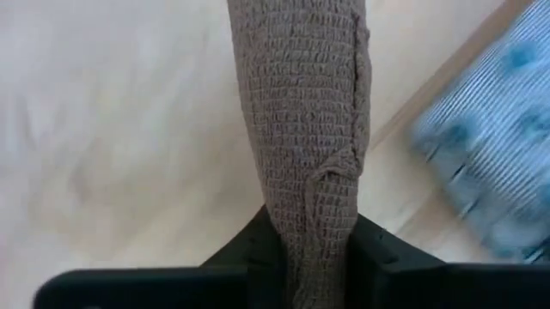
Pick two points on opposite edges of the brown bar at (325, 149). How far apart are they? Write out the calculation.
Actual size ≈ 3.2 cm
Endpoints: (255, 158), (367, 144)
Size in the image = √((367 - 255)² + (158 - 144)²) = 113 px
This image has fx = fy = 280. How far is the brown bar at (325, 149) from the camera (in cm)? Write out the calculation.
Depth = focal length × actual size / size in the image = 280 × 3.2 / 113 = 7.9 cm
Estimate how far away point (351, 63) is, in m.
0.076
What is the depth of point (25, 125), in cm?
12.6
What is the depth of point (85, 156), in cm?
13.2
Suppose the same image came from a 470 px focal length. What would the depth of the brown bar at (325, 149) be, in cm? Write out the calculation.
Depth = focal length × actual size / size in the image = 470 × 3.2 / 113 = 13.3 cm
